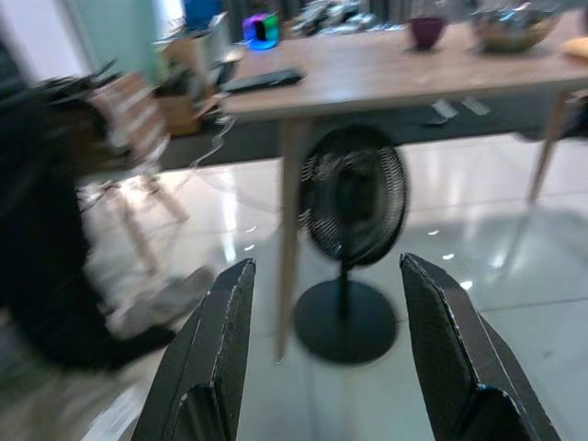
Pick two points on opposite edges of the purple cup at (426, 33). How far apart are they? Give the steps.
True size ≈ 6.2 cm
Edges: (412, 33), (441, 33)
Apparent size = 441 − 412 = 29 px
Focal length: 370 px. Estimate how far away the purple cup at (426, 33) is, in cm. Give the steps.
Depth = focal length × true size / apparent size = 370 × 6.2 / 29 = 79.1 cm
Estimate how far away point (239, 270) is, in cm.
9.9
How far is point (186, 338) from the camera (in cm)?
7.4
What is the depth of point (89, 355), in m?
0.832
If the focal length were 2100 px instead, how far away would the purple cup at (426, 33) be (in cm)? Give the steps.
Depth = focal length × true size / apparent size = 2100 × 6.2 / 29 = 449.0 cm
